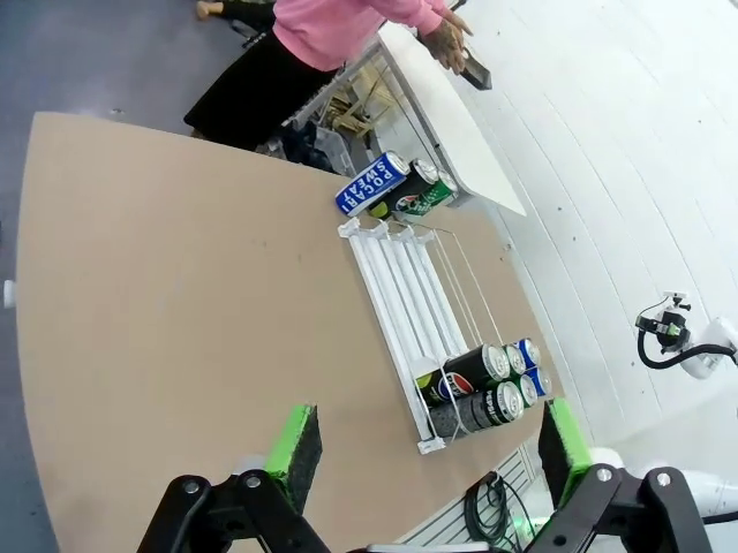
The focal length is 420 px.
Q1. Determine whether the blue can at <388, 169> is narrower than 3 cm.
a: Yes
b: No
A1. b

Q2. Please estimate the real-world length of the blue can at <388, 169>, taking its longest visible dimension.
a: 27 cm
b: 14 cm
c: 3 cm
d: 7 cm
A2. b

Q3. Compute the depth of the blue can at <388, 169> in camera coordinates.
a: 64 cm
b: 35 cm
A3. a

